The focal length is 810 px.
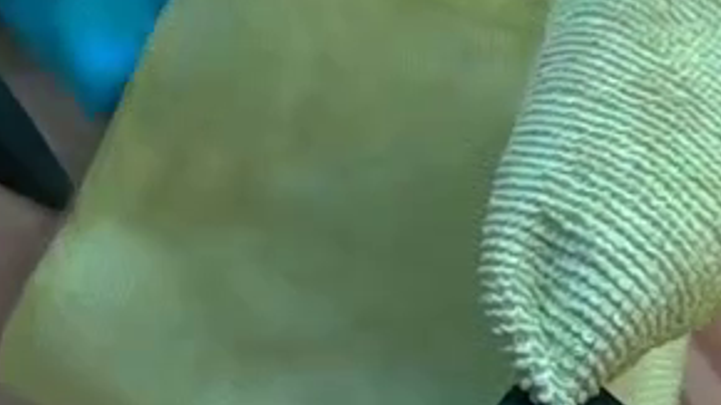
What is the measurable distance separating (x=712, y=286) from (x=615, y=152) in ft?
0.07

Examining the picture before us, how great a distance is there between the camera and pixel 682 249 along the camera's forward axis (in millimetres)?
101

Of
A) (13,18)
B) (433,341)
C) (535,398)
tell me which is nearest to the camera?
(535,398)

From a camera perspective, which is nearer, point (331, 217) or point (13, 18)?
point (331, 217)

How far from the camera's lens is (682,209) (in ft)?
0.33

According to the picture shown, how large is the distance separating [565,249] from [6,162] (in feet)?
0.41

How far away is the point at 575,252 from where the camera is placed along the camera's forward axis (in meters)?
0.10

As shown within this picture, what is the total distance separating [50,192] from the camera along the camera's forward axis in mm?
185

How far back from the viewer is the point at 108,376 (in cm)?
20.4

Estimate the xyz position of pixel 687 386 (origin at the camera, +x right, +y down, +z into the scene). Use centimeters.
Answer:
(8.8, 4.9, 20.5)

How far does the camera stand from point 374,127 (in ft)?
0.71

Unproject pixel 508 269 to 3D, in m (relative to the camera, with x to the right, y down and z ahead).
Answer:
(0.019, 0.009, 0.102)

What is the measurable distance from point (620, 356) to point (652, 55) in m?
0.04

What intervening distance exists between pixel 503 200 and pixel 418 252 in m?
0.10

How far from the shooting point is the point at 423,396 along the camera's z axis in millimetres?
196

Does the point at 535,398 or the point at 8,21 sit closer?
the point at 535,398

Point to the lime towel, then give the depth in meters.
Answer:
(548, 366), 0.095 meters

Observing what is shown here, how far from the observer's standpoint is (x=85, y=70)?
0.24m
